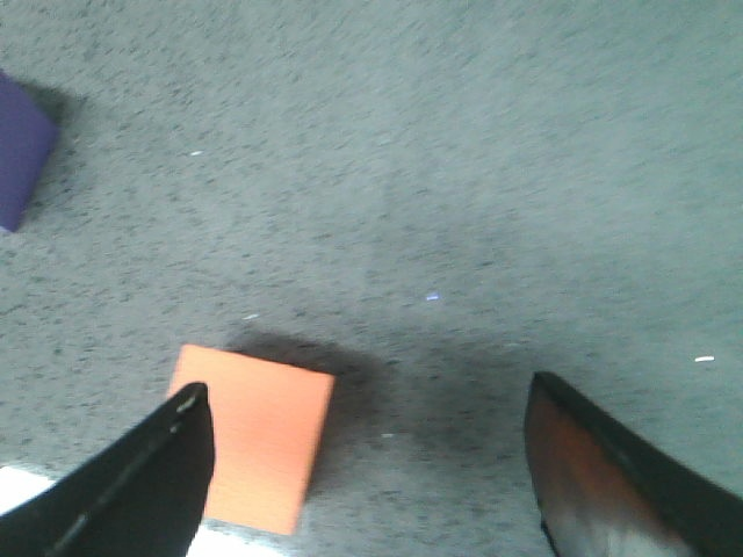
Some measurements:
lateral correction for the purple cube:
Left
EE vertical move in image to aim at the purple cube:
Up
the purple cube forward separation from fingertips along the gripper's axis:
187 mm
